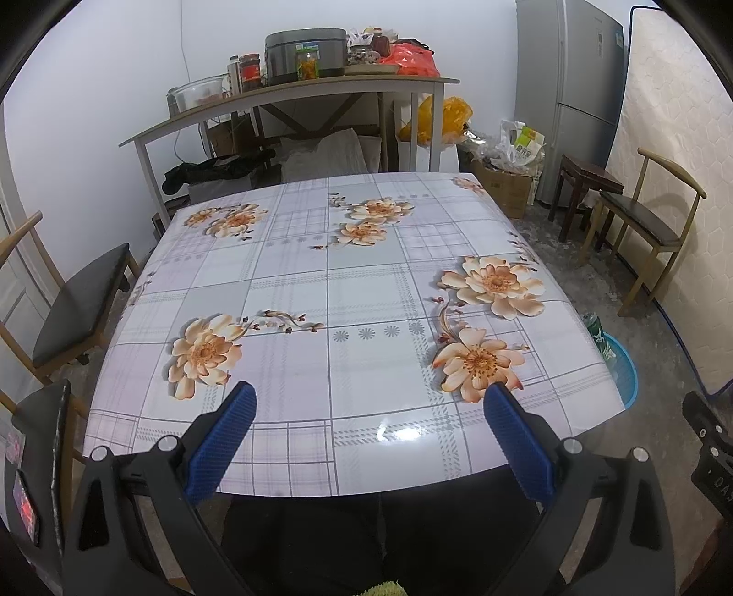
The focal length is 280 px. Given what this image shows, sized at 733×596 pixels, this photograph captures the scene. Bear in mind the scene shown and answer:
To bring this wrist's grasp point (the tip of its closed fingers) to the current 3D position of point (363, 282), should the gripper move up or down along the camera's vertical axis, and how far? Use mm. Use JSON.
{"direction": "up", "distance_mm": 66}

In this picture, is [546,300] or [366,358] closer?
[366,358]

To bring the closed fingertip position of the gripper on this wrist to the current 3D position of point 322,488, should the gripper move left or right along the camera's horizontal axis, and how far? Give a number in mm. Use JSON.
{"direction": "left", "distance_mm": 31}

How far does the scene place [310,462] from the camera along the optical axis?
18.9 centimetres

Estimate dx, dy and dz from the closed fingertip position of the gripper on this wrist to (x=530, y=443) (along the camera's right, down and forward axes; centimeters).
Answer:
(5.0, 0.6, -6.2)

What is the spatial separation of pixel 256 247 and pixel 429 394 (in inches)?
12.79

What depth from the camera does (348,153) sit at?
1.264m

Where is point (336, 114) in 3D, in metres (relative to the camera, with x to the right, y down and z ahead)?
(-0.180, -1.184, 1.421)

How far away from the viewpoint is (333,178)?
591 millimetres

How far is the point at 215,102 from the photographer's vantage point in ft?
2.020

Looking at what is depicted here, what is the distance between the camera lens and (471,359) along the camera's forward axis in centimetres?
24.7

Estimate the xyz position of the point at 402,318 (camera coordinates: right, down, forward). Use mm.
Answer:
(38, 10, 287)

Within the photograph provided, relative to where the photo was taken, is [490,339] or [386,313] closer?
[490,339]

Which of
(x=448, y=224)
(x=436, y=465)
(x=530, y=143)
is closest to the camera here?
(x=436, y=465)

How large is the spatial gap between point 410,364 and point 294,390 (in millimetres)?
106

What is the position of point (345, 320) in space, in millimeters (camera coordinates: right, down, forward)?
(-21, 12, 287)

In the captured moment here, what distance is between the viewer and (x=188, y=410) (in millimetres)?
214

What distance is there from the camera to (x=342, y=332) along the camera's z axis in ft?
0.910

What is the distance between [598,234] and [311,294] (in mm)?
1833

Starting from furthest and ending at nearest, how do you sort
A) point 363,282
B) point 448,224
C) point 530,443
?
point 448,224 → point 363,282 → point 530,443

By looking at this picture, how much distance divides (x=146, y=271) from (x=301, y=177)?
3.136 feet

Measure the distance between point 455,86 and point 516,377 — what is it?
2143mm

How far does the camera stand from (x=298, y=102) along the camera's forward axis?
54.95 inches

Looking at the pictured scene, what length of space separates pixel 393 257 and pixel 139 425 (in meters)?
0.362

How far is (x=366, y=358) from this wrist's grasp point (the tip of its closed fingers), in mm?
124

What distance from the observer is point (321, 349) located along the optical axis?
262 mm

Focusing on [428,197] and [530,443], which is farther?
[428,197]
